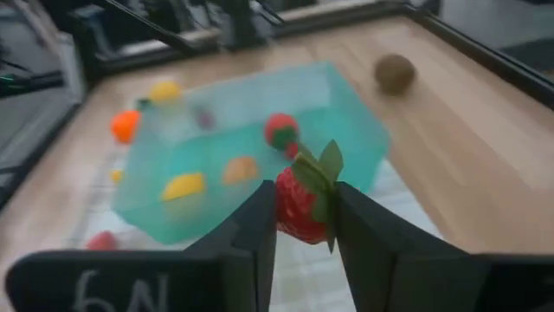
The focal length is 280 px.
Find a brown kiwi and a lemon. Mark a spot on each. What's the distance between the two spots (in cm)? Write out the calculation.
Brown kiwi: at (395, 69), depth ≈ 39.2 cm
Lemon: at (185, 185), depth ≈ 28.3 cm
Gap in the image plane ≈ 29.9 cm
Depth gap = 39.2 - 28.3 = 10.9 cm
Straight-line distance = √(gap in the image plane² + depth gap²) = √(29.9² + 10.9²) = 31.8 cm
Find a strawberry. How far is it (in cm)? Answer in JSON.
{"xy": [297, 224], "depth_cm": 9.8}
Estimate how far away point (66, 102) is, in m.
0.584
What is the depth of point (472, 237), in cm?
24.0
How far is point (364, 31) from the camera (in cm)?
60.6
